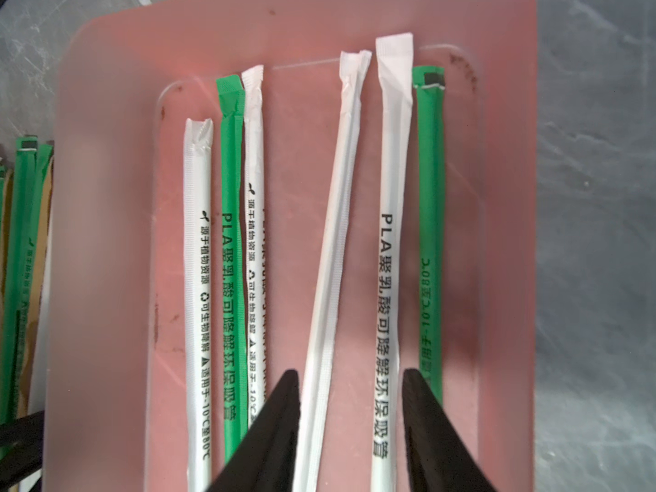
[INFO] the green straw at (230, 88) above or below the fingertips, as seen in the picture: above
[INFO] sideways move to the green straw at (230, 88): left by 6 centimeters
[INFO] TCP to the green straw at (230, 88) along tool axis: 10 centimeters
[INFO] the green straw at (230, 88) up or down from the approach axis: up
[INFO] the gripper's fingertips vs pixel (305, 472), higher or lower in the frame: higher
